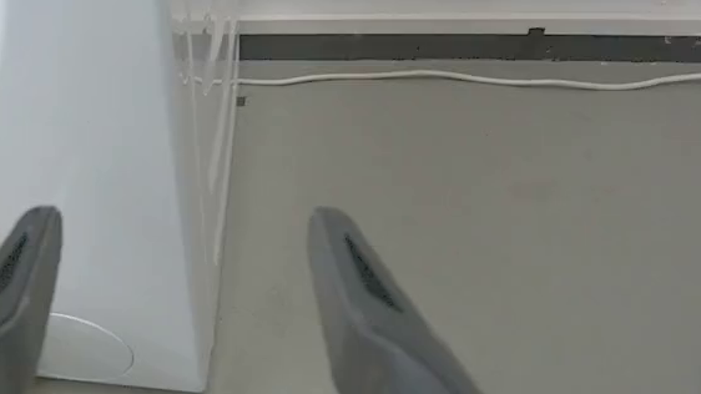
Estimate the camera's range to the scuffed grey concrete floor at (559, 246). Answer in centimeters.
72.3 centimeters
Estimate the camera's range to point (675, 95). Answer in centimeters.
91.4 centimeters
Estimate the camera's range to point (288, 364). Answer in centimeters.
58.2 centimeters
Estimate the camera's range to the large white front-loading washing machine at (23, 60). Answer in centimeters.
25.7 centimeters
